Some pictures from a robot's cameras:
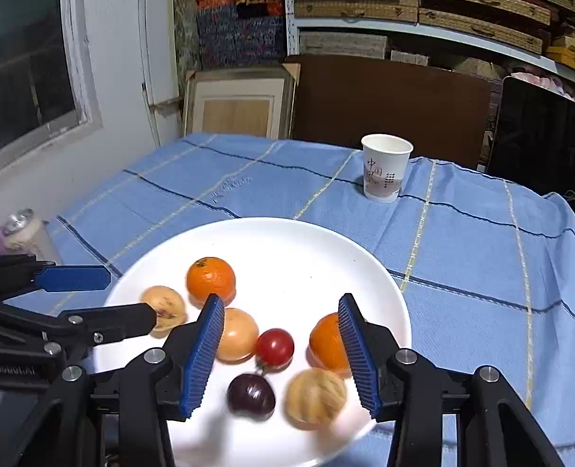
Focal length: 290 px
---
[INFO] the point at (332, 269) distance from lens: 28.6 centimeters.
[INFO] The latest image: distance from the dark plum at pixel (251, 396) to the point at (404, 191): 37.3 centimeters.
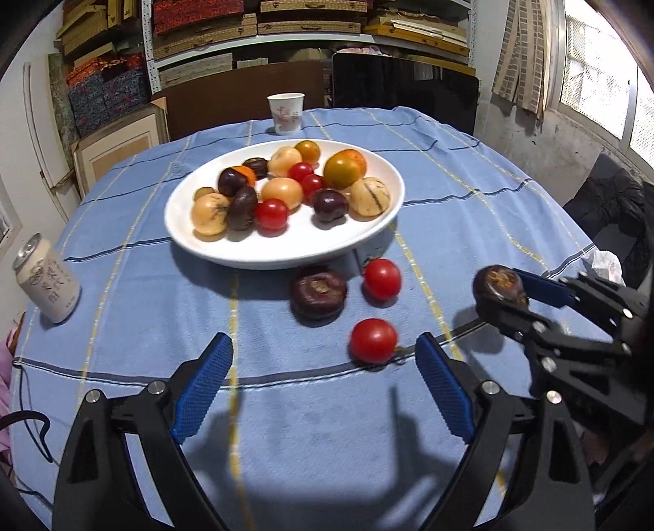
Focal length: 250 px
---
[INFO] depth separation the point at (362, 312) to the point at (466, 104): 98.9 centimeters.
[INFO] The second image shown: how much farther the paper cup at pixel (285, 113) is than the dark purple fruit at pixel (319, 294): 24.7 centimeters.
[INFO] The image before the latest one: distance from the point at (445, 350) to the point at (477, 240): 18.7 centimeters.
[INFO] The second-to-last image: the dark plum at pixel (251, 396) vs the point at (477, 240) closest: The dark plum at pixel (251, 396).
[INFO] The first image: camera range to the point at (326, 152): 54.1 centimeters.
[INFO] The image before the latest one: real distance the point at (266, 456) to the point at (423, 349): 15.8 centimeters.
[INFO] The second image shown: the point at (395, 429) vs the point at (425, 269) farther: The point at (425, 269).
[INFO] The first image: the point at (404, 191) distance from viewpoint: 42.8 centimeters.
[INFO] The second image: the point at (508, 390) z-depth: 13.1 centimeters.
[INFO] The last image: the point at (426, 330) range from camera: 17.2 centimeters.
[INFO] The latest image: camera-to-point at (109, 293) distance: 19.2 centimeters.
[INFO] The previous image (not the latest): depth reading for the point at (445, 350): 21.7 centimeters.
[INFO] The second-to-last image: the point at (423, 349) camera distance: 22.2 centimeters.
